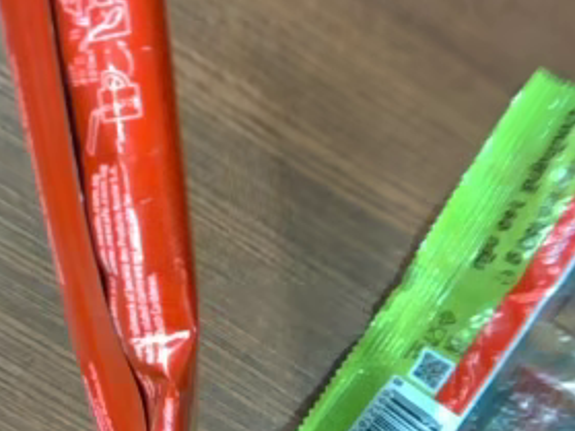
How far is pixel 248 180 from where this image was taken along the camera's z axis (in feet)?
0.656

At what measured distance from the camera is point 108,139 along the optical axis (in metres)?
0.083

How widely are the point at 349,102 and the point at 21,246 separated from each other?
0.345ft

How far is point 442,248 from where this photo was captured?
209 millimetres

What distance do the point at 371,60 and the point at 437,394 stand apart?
0.097 m

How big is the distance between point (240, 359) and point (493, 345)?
7.1 centimetres

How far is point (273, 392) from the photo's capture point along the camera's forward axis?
8.12 inches

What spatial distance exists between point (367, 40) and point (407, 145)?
33 mm

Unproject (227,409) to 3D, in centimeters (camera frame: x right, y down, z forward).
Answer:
(-1.9, 6.0, 20.4)

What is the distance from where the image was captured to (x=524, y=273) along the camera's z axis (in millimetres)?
199

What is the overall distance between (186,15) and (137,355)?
13.3 cm

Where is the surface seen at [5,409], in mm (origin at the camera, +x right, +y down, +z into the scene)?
(-86, 59, 190)

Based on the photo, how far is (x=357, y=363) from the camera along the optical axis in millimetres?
207

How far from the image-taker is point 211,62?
0.641ft

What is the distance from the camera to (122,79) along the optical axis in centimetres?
8.2

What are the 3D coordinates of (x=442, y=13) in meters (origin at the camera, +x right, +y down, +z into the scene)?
(0.043, -0.058, 0.208)

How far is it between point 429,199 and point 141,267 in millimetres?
142

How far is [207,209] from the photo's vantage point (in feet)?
0.649
